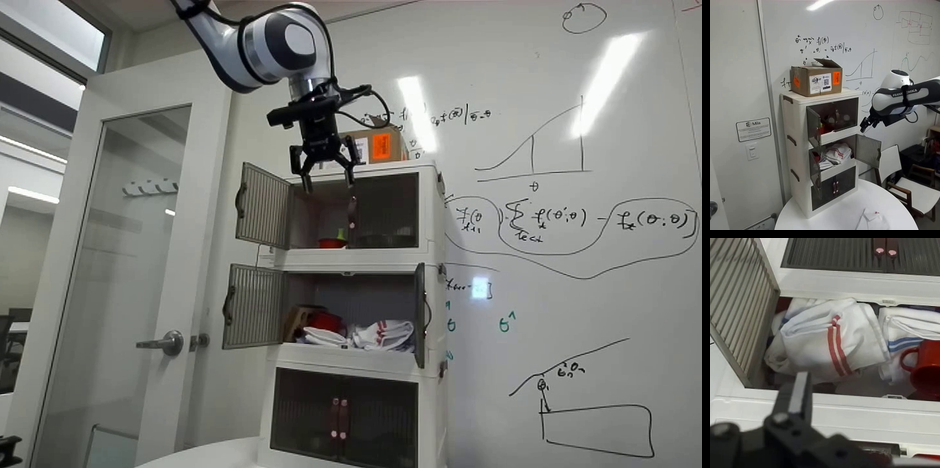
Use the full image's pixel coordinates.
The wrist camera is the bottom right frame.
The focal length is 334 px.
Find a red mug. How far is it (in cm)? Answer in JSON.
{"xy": [936, 366], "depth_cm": 56.6}
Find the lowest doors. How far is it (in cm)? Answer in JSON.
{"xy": [884, 244], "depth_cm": 64.8}
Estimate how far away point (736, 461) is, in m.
0.10
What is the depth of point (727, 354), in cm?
38.6
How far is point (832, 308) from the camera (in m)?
0.55
